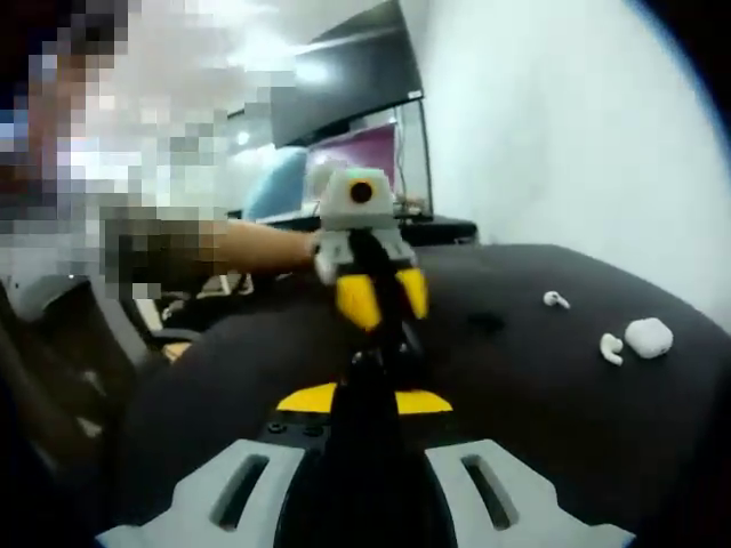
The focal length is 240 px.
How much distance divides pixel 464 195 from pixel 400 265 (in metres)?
1.35

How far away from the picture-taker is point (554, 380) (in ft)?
0.36

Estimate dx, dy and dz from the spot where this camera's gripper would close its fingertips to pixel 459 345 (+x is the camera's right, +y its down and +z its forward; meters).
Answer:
(0.062, 0.000, 0.046)

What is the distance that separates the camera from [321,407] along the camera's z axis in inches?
3.31

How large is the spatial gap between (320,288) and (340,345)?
164 millimetres

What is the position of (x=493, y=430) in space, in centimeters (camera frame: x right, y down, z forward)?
(6.5, 7.9, 9.0)

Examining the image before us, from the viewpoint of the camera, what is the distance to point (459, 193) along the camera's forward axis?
4.626 ft

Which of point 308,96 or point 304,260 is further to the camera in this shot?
point 308,96

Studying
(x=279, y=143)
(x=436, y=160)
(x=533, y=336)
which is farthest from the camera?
(x=436, y=160)

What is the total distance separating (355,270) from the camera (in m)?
0.20

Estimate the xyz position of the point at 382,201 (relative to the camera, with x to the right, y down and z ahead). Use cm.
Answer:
(1.6, -7.4, 23.4)

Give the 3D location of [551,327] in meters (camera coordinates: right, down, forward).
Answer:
(0.170, 0.048, 0.169)

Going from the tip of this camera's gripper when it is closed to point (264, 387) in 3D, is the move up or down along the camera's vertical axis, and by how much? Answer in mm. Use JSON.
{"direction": "down", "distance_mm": 21}

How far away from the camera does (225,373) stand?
0.15 m

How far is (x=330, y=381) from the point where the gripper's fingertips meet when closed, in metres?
0.04

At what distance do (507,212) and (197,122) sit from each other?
11.445ft

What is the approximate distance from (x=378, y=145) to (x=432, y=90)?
5.158 ft

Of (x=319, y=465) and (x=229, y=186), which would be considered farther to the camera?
(x=229, y=186)

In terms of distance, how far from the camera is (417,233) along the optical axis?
1.24 m

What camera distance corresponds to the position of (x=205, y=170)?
2247mm

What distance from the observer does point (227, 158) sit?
2.27 meters

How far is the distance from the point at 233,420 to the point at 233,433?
11 mm

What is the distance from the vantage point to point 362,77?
0.50 m

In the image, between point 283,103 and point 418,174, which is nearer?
point 283,103

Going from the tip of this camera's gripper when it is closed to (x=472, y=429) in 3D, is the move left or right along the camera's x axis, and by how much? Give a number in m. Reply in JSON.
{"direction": "right", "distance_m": 0.043}

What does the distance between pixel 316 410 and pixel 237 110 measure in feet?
10.54

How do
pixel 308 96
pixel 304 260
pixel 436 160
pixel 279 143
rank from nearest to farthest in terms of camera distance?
pixel 304 260
pixel 308 96
pixel 279 143
pixel 436 160
